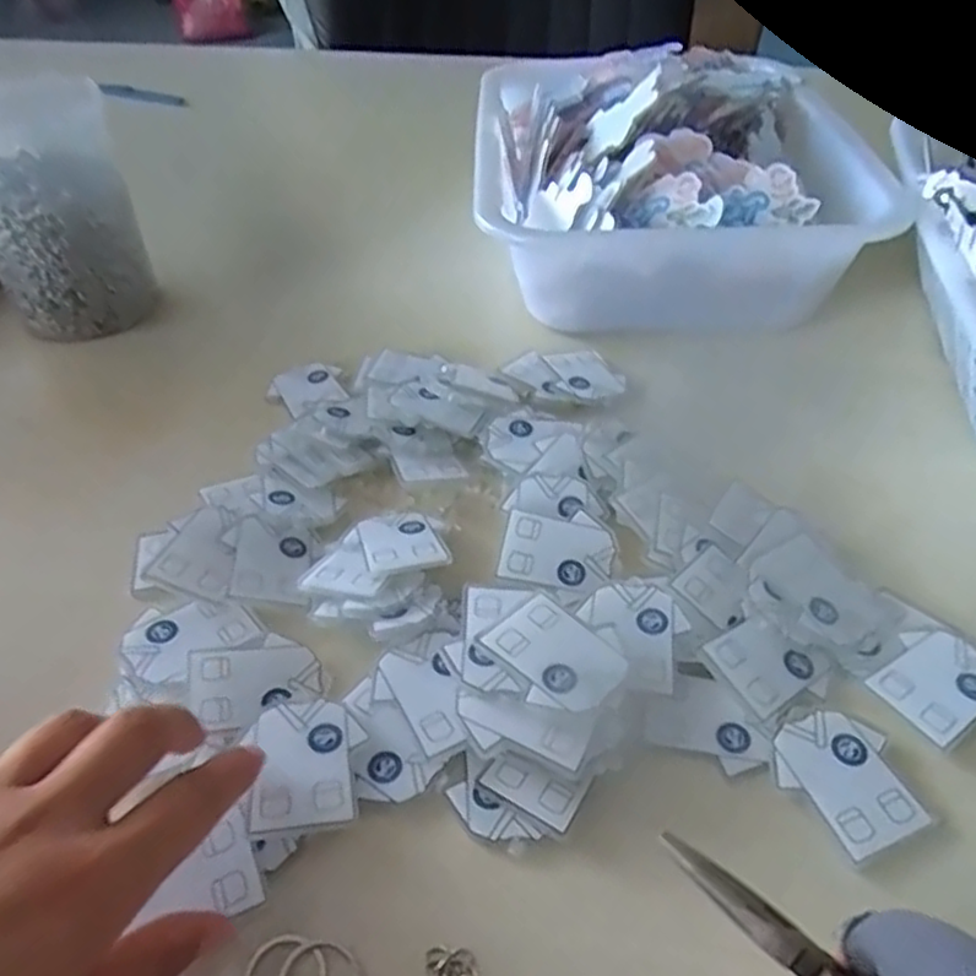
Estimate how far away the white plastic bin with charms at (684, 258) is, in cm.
57.7
